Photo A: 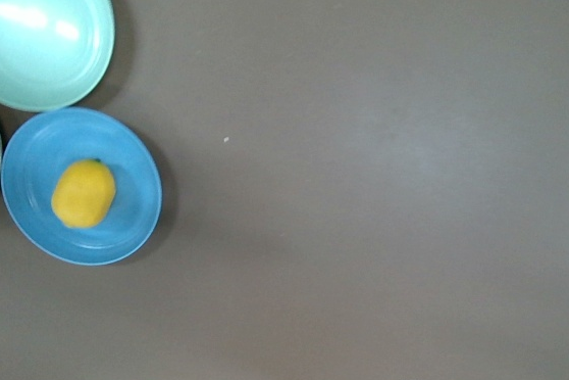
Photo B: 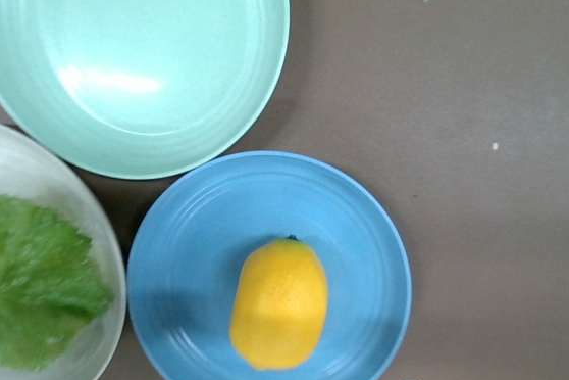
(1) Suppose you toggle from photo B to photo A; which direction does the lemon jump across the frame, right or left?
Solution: left
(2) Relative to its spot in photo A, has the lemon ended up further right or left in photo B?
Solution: right
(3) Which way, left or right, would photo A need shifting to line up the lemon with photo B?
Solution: right
